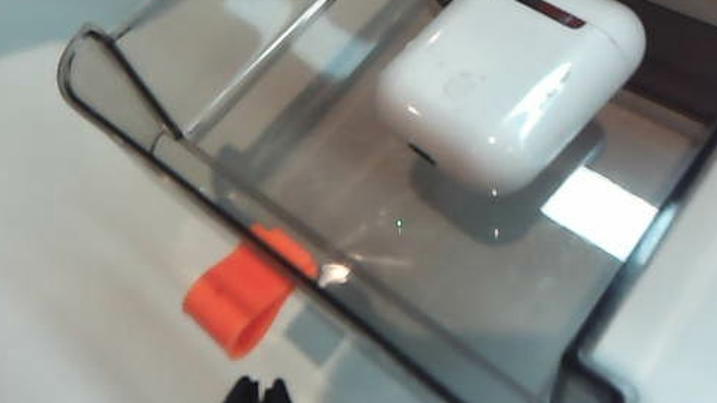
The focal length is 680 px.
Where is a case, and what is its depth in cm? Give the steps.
Position in the image: (510, 72)
Edge pixels: (446, 8), (579, 132)
Size in the image = √((579 - 446)² + (132 - 8)²) = 182 px
Physical size ≈ 4.1 cm
Distance from the camera = focal length × physical size / size in the image = 680 × 4.1 / 182 = 15.3 cm
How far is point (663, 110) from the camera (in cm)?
21.4
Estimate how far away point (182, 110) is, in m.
0.179
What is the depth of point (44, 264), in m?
0.238
